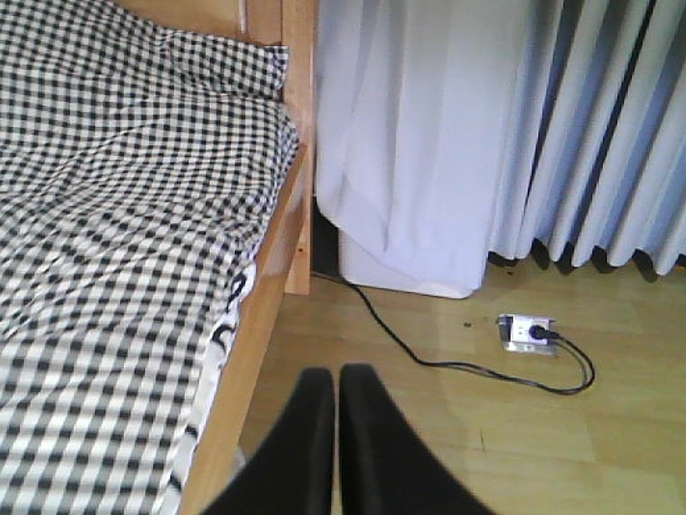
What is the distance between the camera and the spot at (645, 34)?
approx. 1.36 metres
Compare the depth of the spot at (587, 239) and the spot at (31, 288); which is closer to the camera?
the spot at (31, 288)
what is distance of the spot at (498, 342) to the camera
approx. 1.51 metres
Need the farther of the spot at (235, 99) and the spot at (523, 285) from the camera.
the spot at (523, 285)
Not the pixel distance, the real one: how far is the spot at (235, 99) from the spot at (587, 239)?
approx. 0.97 metres
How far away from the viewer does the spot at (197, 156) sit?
approx. 1.04 metres
